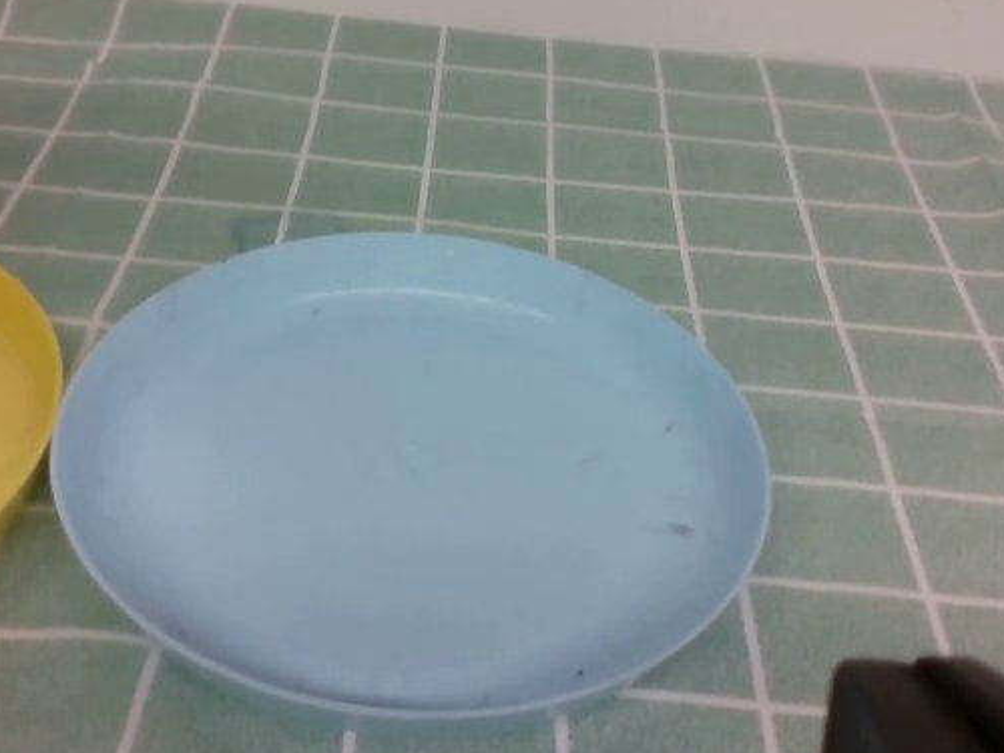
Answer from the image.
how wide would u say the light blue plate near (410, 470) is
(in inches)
7.5
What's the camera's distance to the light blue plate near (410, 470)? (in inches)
13.4
